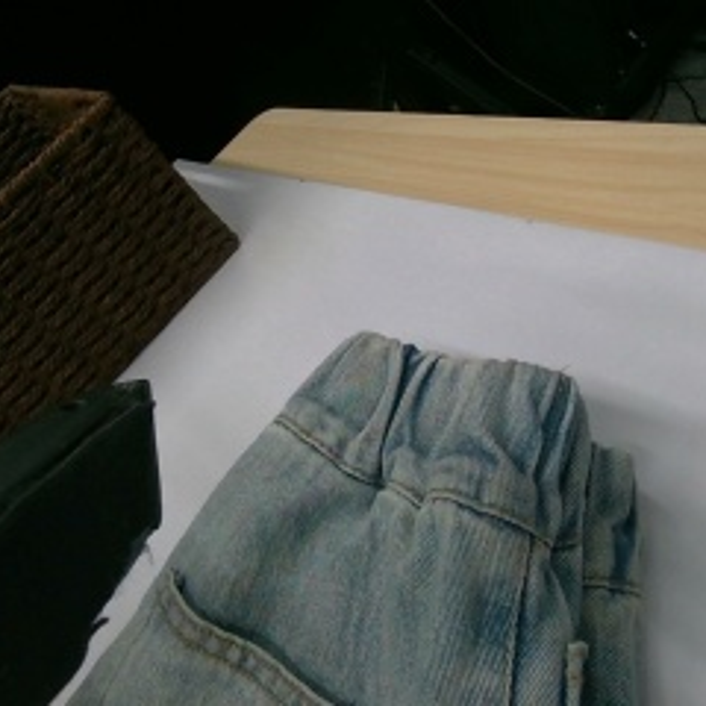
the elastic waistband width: 44 millimeters
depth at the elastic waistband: 177 millimeters
